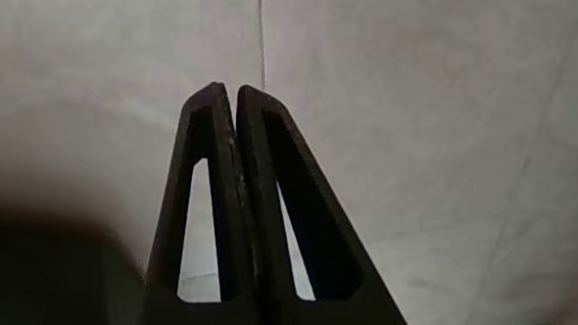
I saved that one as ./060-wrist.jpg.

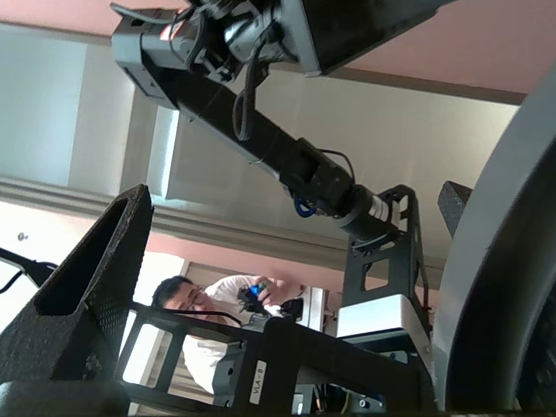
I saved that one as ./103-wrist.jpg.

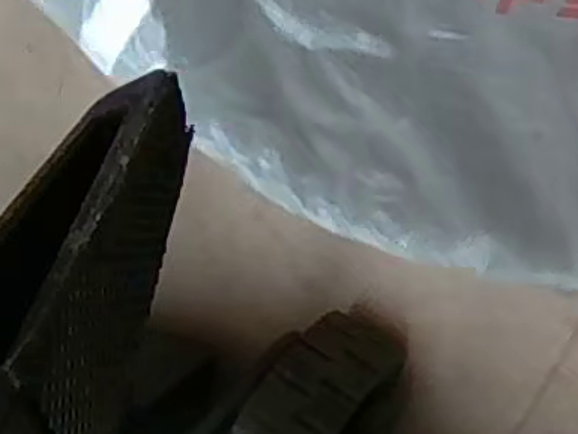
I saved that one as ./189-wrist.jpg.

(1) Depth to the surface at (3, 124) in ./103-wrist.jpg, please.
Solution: The camera is 118.4 centimetres from the surface at (3, 124) in ./103-wrist.jpg.
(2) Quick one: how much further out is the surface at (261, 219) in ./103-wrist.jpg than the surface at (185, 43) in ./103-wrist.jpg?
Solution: Roughly 96.7 centimetres.
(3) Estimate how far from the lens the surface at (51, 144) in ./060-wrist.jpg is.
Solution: About 55.6 centimetres from the camera.
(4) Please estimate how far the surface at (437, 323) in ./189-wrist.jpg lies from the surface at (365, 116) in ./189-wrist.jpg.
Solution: roughly 42.1 centimetres
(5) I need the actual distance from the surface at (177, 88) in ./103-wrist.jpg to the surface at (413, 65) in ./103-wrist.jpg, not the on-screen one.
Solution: My estimate is 40.1 centimetres.
